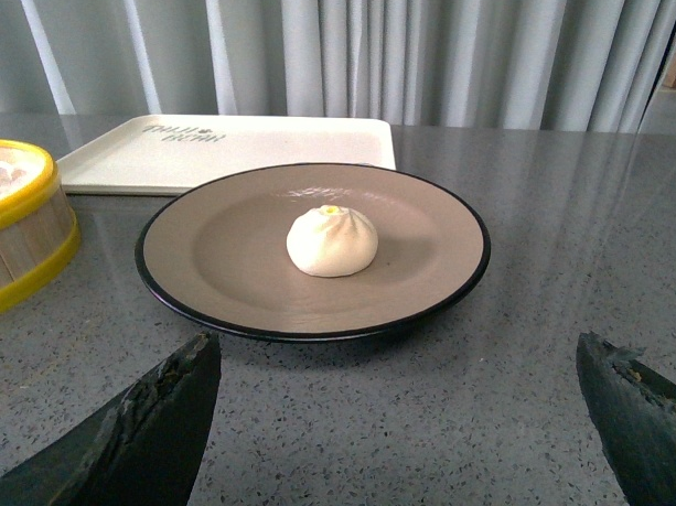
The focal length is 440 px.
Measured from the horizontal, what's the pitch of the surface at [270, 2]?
84°
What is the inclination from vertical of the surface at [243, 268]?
74°
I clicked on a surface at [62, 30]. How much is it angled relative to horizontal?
87°
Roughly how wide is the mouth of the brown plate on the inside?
20.3 cm
